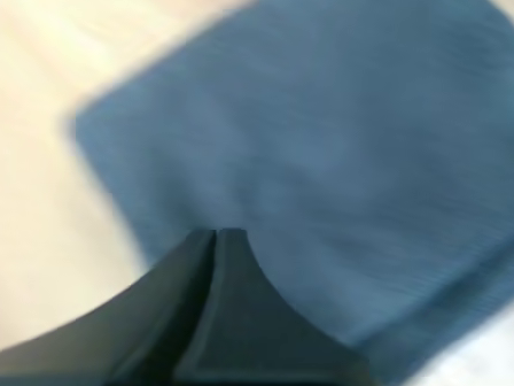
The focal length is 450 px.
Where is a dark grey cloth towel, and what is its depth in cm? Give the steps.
Location: (409, 166)
Endpoints: (247, 6), (480, 321)
Size in the image = √((480 − 247)² + (321 − 6)²) = 392 px
Real size ≈ 19.6 cm
Depth = focal length × real size / size in the image = 450 × 19.6 / 392 = 22.5 cm
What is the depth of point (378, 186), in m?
0.21
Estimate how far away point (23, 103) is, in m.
0.26
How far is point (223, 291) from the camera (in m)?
0.08
